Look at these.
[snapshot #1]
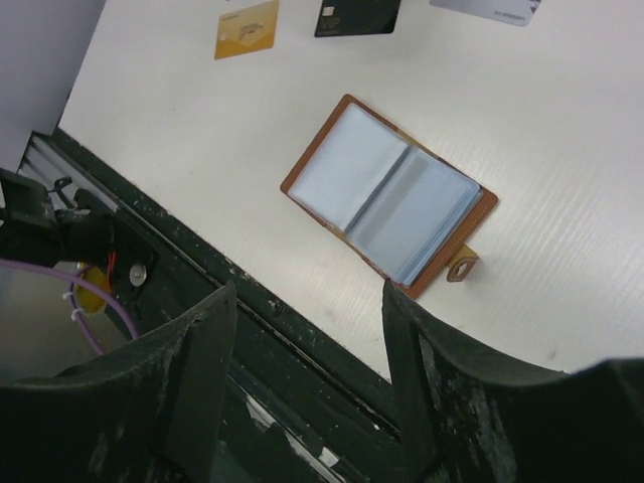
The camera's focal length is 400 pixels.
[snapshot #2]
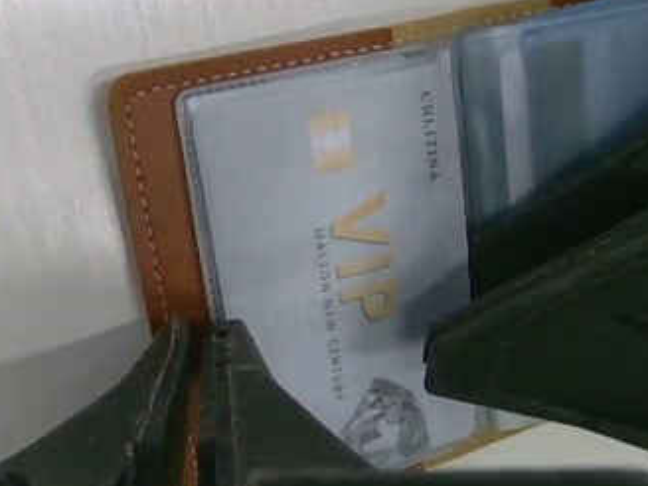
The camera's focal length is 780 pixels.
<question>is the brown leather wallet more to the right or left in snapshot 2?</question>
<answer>left</answer>
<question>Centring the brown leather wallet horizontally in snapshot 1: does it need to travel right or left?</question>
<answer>left</answer>
